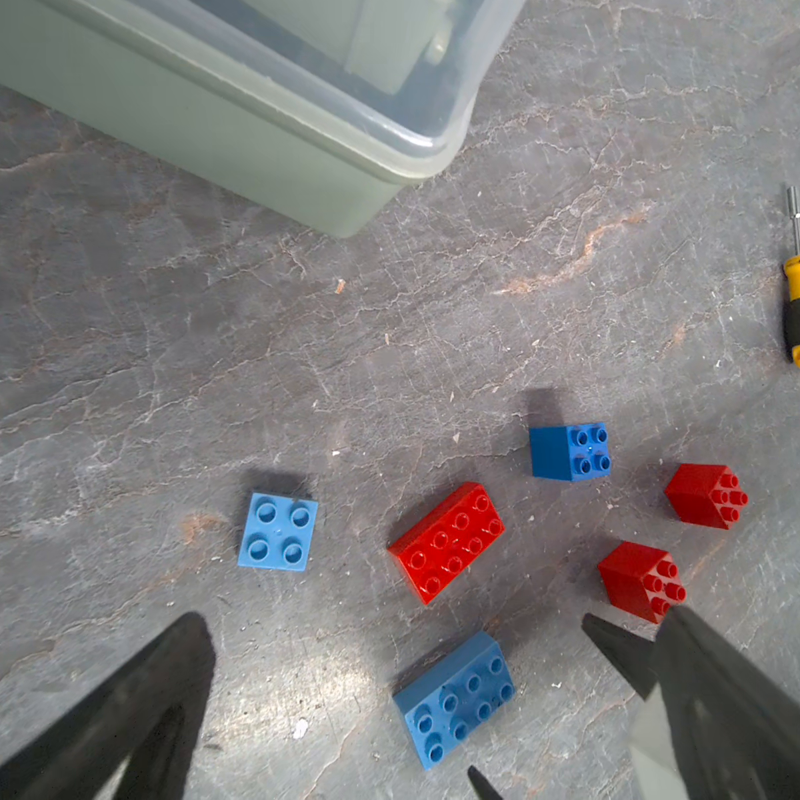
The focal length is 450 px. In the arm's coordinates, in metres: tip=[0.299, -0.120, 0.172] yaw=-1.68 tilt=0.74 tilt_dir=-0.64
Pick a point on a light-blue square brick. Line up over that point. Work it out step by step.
Light-blue square brick: at (279, 533)
Spot straight below the gripper: (309, 538)
Offset right in the picture ≈ -0.014 m
Offset up in the picture ≈ 0.003 m
Picture right, in the arm's axes = (cos(yaw), sin(yaw)) = (cos(-1.68), sin(-1.68)) = (-0.109, -0.994)
Picture up, in the arm's axes = (-sin(yaw), cos(yaw)) = (0.994, -0.109)
Move = offset right × picture right + offset up × picture up = -0.014 × (-0.109, -0.994) + 0.003 × (0.994, -0.109) = (0.005, 0.014) m
New position = tip + move = (0.299, -0.120) + (0.005, 0.014) = (0.304, -0.106) m
Distance to move = √(0.005² + 0.014²) = 0.015 m
Lined up already (within 0.02 m)? 0.015 < 0.02, so yes
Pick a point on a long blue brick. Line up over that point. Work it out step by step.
Long blue brick: at (454, 697)
Spot straight below the gripper: (309, 538)
Offset right in the picture ≈ 0.082 m
Offset up in the picture ≈ -0.085 m
Picture right, in the arm's axes = (cos(yaw), sin(yaw)) = (cos(-1.68), sin(-1.68)) = (-0.109, -0.994)
Picture up, in the arm's axes = (-sin(yaw), cos(yaw)) = (0.994, -0.109)
Move = offset right × picture right + offset up × picture up = 0.082 × (-0.109, -0.994) + (-0.085) × (0.994, -0.109) = (-0.093, -0.072) m
New position = tip + move = (0.299, -0.120) + (-0.093, -0.072) = (0.206, -0.192) m
Distance to move = √((-0.093)² + (-0.072)²) = 0.118 m
Lined up already (within 0.02 m)? 0.118 ≥ 0.02, so no
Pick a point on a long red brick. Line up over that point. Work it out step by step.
Long red brick: at (448, 542)
Spot straight below the gripper: (309, 538)
Offset right in the picture ≈ 0.078 m
Offset up in the picture ≈ -0.007 m
Picture right, in the arm's axes = (cos(yaw), sin(yaw)) = (cos(-1.68), sin(-1.68)) = (-0.109, -0.994)
Picture up, in the arm's axes = (-sin(yaw), cos(yaw)) = (0.994, -0.109)
Move = offset right × picture right + offset up × picture up = 0.078 × (-0.109, -0.994) + (-0.007) × (0.994, -0.109) = (-0.015, -0.077) m
New position = tip + move = (0.299, -0.120) + (-0.015, -0.077) = (0.284, -0.197) m
Distance to move = √((-0.015)² + (-0.077)²) = 0.078 m
Lined up already (within 0.02 m)? 0.078 ≥ 0.02, so no
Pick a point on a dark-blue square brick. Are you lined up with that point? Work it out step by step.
Dark-blue square brick: at (571, 451)
Spot straight below the gripper: (309, 538)
Offset right in the picture ≈ 0.154 m
Offset up in the picture ≈ 0.041 m
Picture right, in the arm's axes = (cos(yaw), sin(yaw)) = (cos(-1.68), sin(-1.68)) = (-0.109, -0.994)
Picture up, in the arm's axes = (-sin(yaw), cos(yaw)) = (0.994, -0.109)
Move = offset right × picture right + offset up × picture up = 0.154 × (-0.109, -0.994) + 0.041 × (0.994, -0.109) = (0.024, -0.158) m
New position = tip + move = (0.299, -0.120) + (0.024, -0.158) = (0.323, -0.278) m
Distance to move = √(0.024² + (-0.158)²) = 0.160 m
Lined up (within 0.02 m)? 0.160 ≥ 0.02, so no
